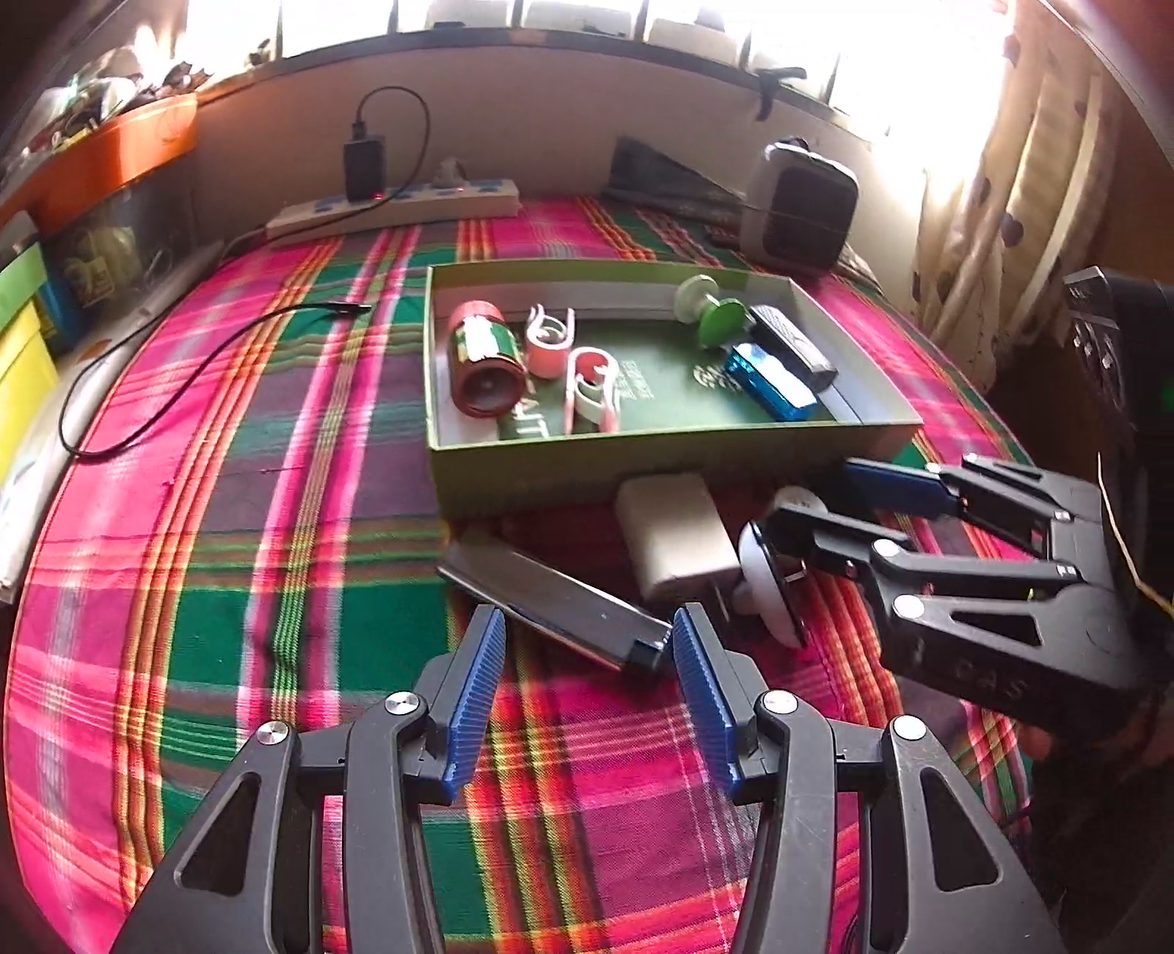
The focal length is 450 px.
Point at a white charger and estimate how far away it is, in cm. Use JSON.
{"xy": [676, 536], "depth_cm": 14.5}
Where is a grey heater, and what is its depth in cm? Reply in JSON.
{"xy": [800, 206], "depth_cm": 32.6}
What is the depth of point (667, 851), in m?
0.099
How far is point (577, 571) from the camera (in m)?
0.153
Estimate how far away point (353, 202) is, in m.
0.331
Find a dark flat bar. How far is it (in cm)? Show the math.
Location: (558, 610)
Opposite edges: (542, 634), (569, 577)
Span in pixels = sqrt((569 - 542)^2 + (634 - 577)^2) = 63 px
True span: about 2.0 cm
Depth = focal length * true span / span in pixels = 450 * 2.0 / 63 = 14.3 cm
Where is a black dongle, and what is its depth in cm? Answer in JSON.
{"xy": [797, 346], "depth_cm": 23.1}
